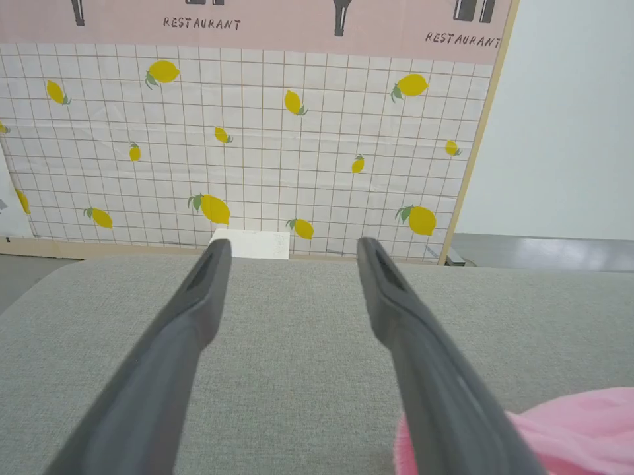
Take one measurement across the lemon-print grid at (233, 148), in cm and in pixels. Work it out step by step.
True span ≈ 123.3 cm
Edges: (2, 136), (466, 162)
Span in the image = √((466 − 2)² + (162 − 136)²) = 465 px
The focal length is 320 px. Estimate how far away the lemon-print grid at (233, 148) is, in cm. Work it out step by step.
Distance = focal length × true span ÷ span in the image = 320 × 123.3 ÷ 465 = 84.9 cm
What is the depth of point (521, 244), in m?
1.127
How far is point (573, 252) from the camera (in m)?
1.131
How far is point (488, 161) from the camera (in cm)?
99.8
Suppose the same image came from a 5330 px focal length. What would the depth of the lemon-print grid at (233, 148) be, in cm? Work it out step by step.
Distance = focal length × true span ÷ span in the image = 5330 × 123.3 ÷ 465 = 1413.3 cm
